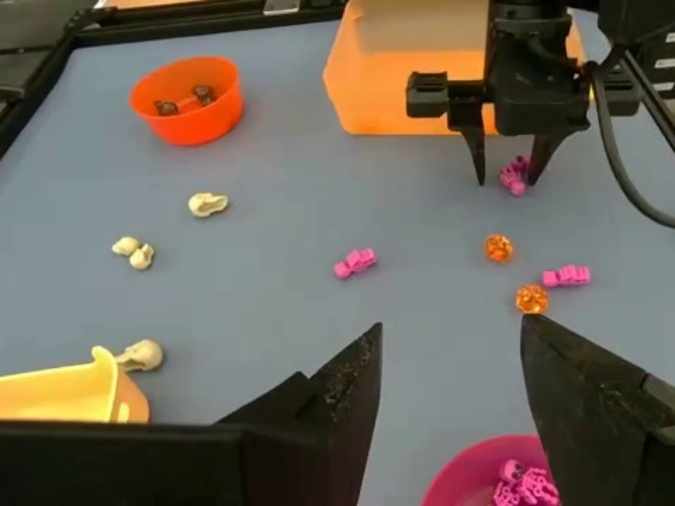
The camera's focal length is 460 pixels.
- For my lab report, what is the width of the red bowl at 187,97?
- 11.3 cm.
